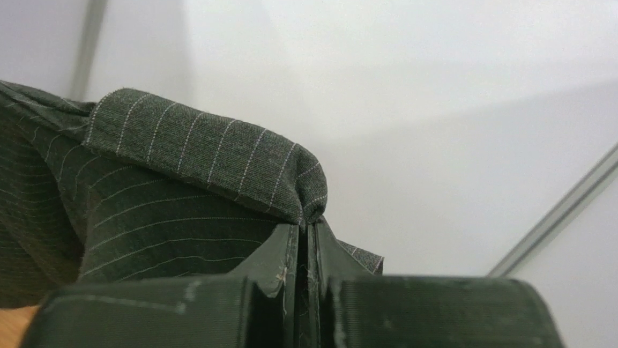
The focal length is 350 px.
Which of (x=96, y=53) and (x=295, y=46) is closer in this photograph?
(x=295, y=46)

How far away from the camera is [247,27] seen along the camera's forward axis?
805 millimetres

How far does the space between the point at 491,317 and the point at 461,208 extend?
2.628 feet

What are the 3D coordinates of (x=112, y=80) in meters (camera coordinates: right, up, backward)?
(-0.553, 0.264, -0.969)

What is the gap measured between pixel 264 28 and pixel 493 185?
61.4 cm

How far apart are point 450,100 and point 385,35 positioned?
19.1 centimetres

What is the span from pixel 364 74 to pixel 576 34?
387 millimetres

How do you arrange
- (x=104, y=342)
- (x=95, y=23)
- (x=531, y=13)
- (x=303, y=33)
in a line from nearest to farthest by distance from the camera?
(x=104, y=342) < (x=531, y=13) < (x=303, y=33) < (x=95, y=23)

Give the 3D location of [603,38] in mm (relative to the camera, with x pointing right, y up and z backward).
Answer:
(521, 239, -611)

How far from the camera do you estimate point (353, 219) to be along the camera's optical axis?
85.1cm

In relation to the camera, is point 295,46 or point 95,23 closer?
point 295,46

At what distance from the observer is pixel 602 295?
708 mm

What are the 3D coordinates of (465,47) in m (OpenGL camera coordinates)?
(0.308, 0.249, -0.680)

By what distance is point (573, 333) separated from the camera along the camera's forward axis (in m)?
0.75

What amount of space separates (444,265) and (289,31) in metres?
0.65

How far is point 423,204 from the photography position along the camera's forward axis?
0.79 metres

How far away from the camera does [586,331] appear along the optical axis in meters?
0.74

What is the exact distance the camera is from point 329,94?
0.79 metres

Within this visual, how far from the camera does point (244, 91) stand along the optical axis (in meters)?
0.85

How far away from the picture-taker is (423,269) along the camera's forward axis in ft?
2.72

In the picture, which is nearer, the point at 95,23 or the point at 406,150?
the point at 406,150

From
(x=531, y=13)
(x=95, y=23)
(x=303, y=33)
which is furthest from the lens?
(x=95, y=23)

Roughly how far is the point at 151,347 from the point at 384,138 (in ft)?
2.54
